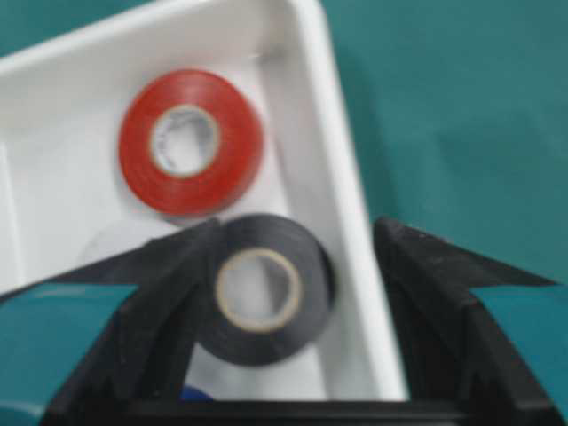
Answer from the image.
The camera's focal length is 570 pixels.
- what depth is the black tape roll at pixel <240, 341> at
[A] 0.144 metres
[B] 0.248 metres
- [B]
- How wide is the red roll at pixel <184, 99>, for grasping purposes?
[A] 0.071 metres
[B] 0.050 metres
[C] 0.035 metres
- [A]
